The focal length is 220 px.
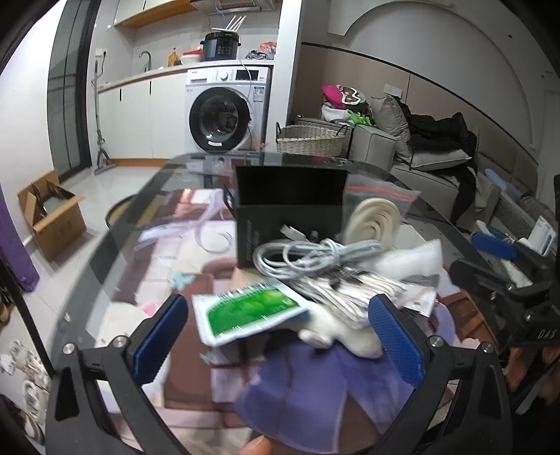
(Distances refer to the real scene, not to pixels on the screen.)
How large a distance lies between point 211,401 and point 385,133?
1488mm

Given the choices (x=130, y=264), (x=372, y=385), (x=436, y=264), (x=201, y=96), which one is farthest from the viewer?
(x=201, y=96)

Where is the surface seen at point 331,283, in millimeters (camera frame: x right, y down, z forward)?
(44, 42, 172)

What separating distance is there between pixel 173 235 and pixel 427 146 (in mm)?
1559

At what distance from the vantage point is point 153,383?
11.1 centimetres

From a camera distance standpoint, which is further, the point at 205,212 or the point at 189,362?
the point at 205,212

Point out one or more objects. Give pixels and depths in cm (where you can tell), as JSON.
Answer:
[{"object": "coiled white cable", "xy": [308, 255]}, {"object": "open black box", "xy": [290, 203]}, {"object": "white foam block", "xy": [416, 259], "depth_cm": 16.8}]

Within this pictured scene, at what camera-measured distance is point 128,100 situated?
129.8 cm

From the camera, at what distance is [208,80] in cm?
113.7

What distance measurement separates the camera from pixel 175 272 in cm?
20.8

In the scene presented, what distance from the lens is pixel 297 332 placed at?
0.17 metres

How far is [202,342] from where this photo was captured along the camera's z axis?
5.91 inches

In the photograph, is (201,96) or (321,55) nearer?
(201,96)

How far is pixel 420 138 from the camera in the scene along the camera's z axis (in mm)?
1131

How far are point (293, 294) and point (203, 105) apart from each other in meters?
1.51

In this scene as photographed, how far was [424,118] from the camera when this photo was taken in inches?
45.47

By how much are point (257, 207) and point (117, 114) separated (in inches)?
86.22

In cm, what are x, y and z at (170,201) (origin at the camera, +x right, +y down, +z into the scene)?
(-18.3, -5.2, 32.7)
